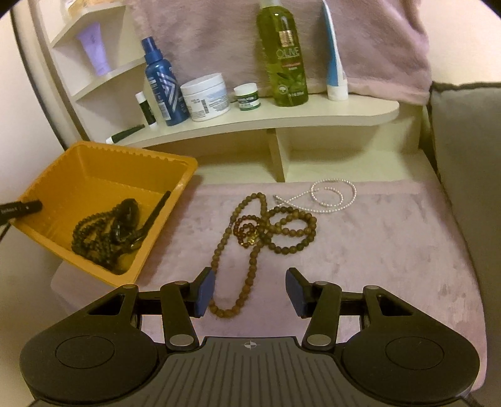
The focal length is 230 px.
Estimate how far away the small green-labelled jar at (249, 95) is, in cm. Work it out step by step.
True size ~ 2.9 cm
Opposite edges: (236, 99), (258, 94)
Size in pixels = sqrt((258 - 236)**2 + (99 - 94)**2) = 23 px
Distance from the camera = focal length * true size / size in pixels = 230 * 2.9 / 23 = 29.0 cm
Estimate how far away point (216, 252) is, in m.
0.26
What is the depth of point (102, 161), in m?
0.35
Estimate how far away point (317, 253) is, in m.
0.23
